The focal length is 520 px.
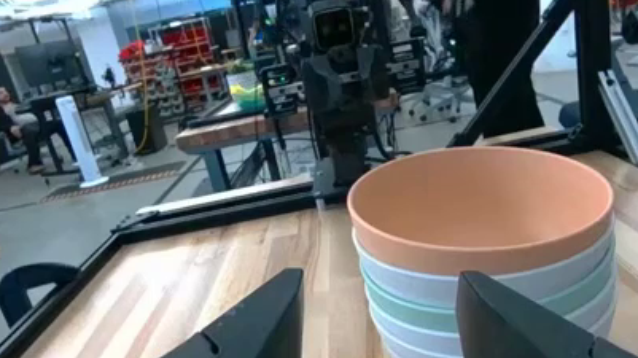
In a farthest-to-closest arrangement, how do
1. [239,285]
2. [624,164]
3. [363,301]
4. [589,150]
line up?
[589,150], [624,164], [239,285], [363,301]

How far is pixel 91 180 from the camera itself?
5.333 metres

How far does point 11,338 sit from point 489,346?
587 millimetres

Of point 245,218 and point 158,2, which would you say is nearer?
point 245,218

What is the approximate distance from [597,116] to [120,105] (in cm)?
544.9

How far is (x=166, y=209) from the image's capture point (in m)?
0.880

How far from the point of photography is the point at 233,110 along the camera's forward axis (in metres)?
2.061

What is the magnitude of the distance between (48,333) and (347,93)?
42.1 cm

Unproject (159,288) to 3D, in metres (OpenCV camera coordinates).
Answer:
(-0.188, 0.130, 0.611)

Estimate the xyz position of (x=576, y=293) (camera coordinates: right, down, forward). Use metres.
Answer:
(0.126, 0.056, 0.243)

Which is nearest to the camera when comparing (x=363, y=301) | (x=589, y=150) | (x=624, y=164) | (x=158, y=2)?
(x=363, y=301)

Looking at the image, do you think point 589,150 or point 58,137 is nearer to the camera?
point 589,150

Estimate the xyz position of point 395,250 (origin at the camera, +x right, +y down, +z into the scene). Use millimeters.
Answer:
(39, 36, 259)

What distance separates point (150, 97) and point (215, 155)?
3.972m

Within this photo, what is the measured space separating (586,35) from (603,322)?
0.559 meters

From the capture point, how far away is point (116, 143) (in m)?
5.621

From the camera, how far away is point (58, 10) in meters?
5.223

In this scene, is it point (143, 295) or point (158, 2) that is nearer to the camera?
point (143, 295)

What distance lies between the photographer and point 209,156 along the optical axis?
1.908 m

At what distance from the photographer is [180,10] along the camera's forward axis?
5.379 meters

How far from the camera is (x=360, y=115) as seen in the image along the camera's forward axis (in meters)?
0.732

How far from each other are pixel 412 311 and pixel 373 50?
1.236ft

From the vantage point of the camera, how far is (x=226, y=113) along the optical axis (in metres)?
2.052
